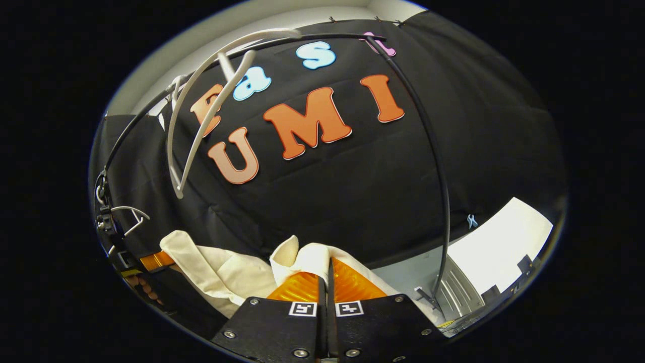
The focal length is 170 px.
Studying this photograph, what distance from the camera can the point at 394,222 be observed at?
94.3 cm

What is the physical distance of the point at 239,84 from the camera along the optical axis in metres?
0.647

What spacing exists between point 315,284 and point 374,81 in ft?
3.074

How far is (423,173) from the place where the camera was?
2.702 ft

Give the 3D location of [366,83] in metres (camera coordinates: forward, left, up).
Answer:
(0.656, -0.217, 0.606)

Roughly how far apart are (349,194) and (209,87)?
1189 millimetres

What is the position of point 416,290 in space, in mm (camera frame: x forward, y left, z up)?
(744, -643, -822)

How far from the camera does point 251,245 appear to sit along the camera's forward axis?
3.386 feet

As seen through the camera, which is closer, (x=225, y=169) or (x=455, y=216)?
(x=225, y=169)

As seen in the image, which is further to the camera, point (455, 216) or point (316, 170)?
point (455, 216)

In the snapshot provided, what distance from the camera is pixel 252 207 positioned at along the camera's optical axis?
90.3 cm

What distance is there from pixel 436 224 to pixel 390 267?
0.533 metres

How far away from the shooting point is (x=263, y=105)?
0.697 m

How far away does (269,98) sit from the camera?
68.5 centimetres

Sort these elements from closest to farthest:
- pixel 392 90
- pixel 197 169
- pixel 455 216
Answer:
pixel 392 90 → pixel 197 169 → pixel 455 216

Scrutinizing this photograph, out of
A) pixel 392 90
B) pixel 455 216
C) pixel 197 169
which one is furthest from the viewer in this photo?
pixel 455 216

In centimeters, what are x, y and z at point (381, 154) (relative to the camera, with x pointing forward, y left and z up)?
(78.6, -29.9, 18.9)

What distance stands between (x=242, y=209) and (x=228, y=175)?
0.260 m

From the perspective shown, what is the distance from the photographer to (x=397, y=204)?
0.894 meters

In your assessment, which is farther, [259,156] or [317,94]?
[259,156]

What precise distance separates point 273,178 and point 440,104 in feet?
3.767

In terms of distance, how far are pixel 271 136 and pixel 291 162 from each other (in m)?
0.186

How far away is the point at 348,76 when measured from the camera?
2.118 feet
